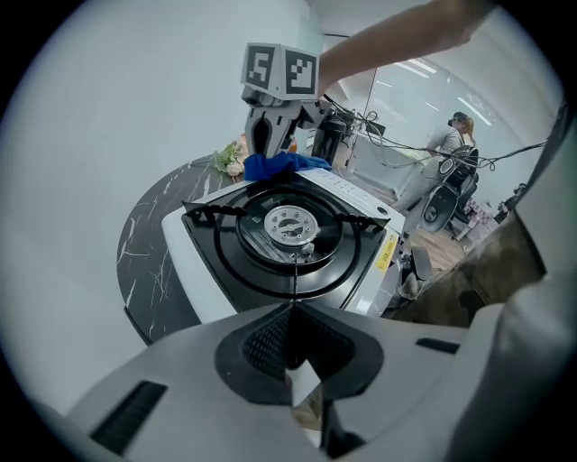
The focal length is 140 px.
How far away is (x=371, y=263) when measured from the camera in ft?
0.48

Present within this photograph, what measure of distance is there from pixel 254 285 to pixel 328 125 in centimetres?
39.8

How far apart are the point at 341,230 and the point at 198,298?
17.0 centimetres

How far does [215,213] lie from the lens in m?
0.16

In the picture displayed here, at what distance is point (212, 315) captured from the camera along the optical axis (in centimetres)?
9.4

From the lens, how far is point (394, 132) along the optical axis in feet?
5.13

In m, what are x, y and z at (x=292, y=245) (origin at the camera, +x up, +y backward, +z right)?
(-0.014, -0.150, 0.001)

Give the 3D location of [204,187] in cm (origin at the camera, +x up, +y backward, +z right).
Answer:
(13.3, -34.7, -25.3)

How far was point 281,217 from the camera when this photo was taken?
179mm

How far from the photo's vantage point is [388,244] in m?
0.17

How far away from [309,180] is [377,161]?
2402mm

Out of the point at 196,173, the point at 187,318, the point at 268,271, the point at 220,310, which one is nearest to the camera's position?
the point at 220,310

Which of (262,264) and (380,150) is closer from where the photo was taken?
(262,264)

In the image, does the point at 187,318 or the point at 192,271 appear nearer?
the point at 192,271

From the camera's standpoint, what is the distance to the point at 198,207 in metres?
0.15

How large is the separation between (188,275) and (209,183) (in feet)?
1.14

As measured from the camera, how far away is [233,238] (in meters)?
0.14

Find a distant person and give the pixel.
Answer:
[452, 134]
